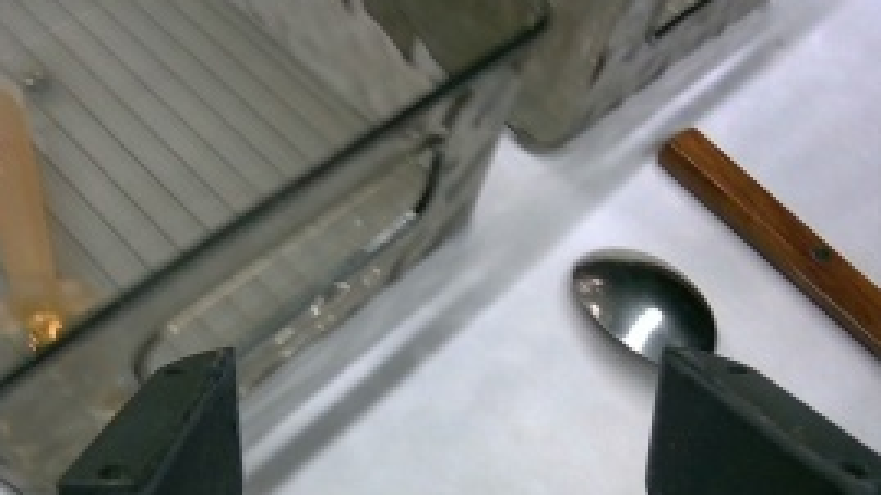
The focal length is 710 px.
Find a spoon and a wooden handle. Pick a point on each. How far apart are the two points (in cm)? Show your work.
Spoon: at (637, 296), depth ~ 21.4 cm
Wooden handle: at (794, 250), depth ~ 22.3 cm
Difference across the image ~ 5.5 cm
Depth difference = 22.3 - 21.4 = 0.9 cm
Distance = sqrt(difference across the image**2 + depth difference**2) = sqrt(5.5**2 + 0.9**2) = 5.6 cm
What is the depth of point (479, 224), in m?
0.226
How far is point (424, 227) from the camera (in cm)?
19.5
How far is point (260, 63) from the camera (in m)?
0.244
